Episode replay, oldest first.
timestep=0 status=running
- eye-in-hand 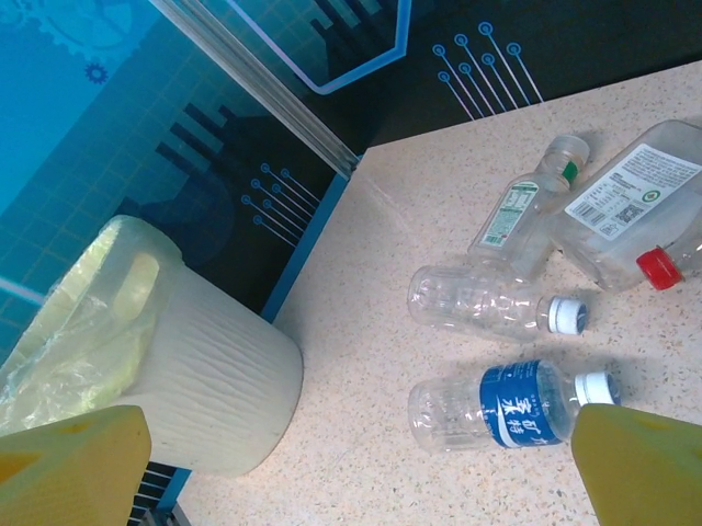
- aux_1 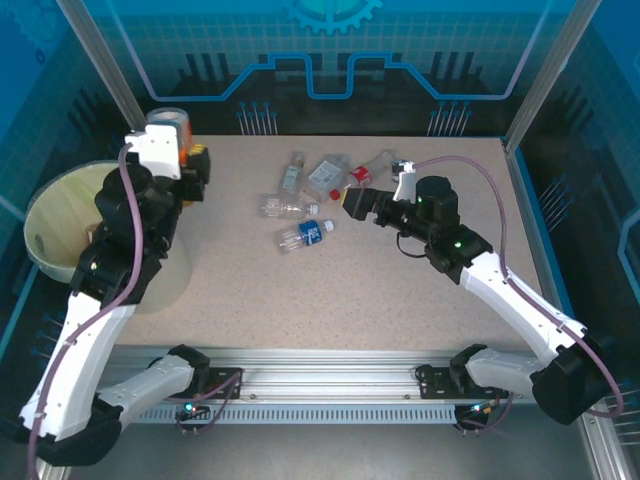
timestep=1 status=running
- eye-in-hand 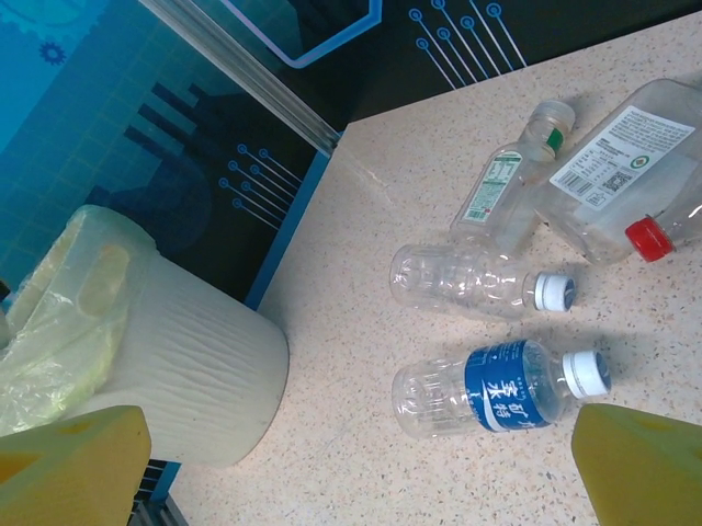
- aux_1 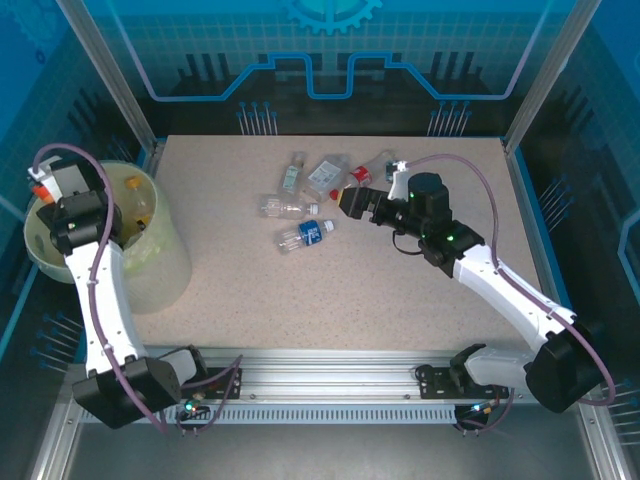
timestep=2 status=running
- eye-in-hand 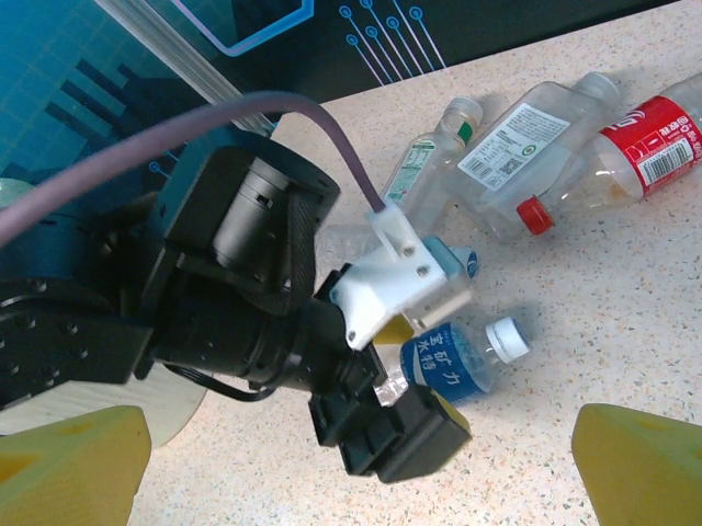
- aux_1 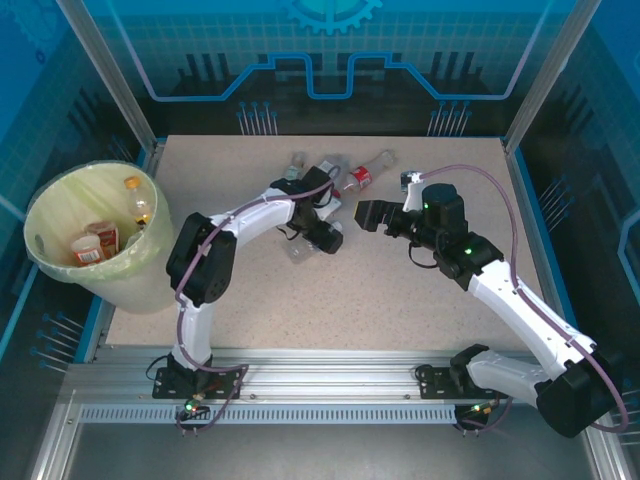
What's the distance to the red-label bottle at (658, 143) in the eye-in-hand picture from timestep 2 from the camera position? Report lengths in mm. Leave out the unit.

298

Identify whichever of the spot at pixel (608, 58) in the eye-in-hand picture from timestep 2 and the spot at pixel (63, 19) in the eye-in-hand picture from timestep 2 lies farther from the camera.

spot at pixel (63, 19) in the eye-in-hand picture from timestep 2

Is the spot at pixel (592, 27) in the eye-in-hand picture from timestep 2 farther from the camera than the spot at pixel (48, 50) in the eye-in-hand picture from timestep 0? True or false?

false

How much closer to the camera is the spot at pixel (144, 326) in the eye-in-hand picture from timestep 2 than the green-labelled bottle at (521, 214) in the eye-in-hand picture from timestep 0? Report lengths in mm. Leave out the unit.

229

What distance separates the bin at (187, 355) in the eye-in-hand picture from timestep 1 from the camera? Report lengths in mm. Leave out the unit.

474

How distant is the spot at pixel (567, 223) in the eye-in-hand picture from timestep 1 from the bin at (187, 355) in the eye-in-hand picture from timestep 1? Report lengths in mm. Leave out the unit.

401

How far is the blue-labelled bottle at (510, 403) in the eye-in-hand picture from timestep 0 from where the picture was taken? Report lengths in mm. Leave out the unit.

315

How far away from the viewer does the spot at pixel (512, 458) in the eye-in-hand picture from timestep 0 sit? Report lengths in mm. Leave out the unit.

353

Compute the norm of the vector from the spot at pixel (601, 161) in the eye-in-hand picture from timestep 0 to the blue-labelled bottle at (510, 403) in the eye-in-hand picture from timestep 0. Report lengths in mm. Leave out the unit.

291

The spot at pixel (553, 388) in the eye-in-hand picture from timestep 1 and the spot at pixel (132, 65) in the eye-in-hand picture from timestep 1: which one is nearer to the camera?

spot at pixel (553, 388) in the eye-in-hand picture from timestep 1

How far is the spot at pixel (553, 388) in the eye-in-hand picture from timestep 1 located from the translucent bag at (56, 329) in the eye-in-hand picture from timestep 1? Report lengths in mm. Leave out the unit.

415

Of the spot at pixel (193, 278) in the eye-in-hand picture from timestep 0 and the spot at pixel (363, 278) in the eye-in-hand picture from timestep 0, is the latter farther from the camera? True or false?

true

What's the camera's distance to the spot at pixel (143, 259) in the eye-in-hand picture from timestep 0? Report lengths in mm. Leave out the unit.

470

